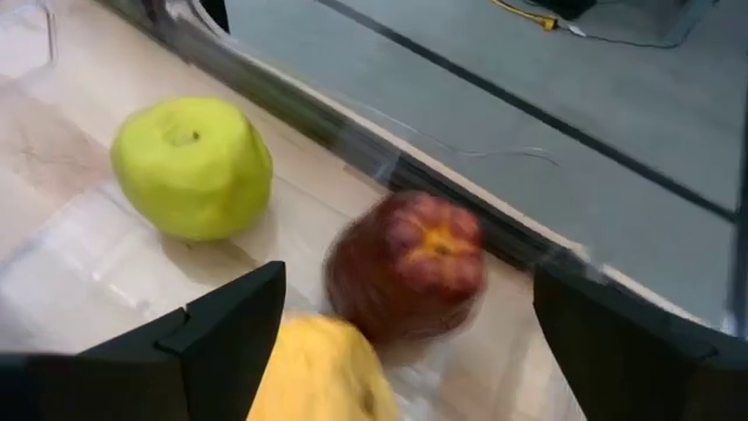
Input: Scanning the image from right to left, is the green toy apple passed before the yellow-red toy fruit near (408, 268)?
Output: no
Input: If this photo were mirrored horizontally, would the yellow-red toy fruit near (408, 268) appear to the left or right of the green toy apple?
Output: left
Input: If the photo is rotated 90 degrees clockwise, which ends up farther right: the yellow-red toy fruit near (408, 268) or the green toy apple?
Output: the green toy apple
